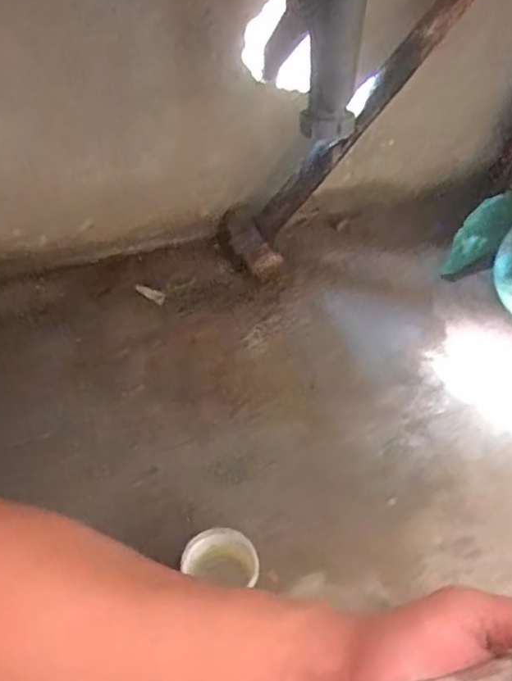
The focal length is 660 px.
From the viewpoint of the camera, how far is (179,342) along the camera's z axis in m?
1.00

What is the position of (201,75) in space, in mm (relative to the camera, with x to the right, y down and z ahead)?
(-72, -355, 935)

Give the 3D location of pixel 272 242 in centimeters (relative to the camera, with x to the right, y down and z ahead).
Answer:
(2.6, -14.9, 103.6)

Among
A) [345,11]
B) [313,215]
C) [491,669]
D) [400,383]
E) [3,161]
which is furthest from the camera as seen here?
[313,215]

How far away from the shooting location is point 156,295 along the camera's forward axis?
1.04 metres

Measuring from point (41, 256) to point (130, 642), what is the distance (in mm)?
838

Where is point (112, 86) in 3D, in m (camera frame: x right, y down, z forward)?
(-0.188, -0.331, 0.912)

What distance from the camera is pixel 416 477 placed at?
809 millimetres

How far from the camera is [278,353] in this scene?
38.11 inches

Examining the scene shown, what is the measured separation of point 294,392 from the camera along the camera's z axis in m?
0.92

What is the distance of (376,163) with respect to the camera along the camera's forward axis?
1.11m

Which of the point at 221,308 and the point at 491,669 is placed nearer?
the point at 491,669

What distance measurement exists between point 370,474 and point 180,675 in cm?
55.3

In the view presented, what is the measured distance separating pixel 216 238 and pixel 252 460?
40.2 centimetres

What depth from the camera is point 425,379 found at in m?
0.92

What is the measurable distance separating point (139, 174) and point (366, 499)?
604 millimetres

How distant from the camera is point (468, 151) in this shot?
112.6cm

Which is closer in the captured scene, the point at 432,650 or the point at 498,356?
the point at 432,650

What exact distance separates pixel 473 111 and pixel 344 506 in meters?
0.68

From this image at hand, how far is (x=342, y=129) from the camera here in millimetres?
688

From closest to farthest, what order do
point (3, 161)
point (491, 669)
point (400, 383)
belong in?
point (491, 669), point (400, 383), point (3, 161)

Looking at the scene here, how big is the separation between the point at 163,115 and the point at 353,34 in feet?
1.38
